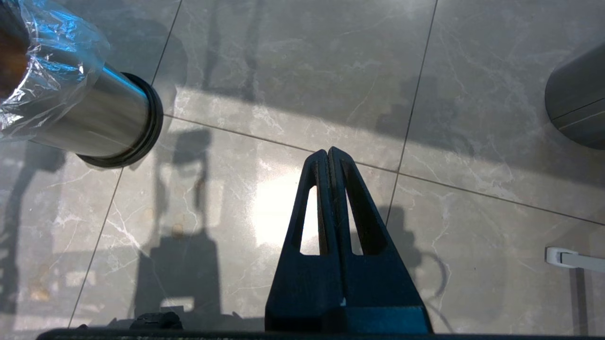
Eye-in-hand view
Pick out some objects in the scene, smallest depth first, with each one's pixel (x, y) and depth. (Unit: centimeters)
metal trash can: [58, 89], 41.9 cm
clear plastic bag: [64, 55], 42.6 cm
white metal leg: [563, 258], 53.9 cm
gray cylindrical bin: [574, 91], 56.7 cm
gray cylindrical bin: [119, 120], 58.0 cm

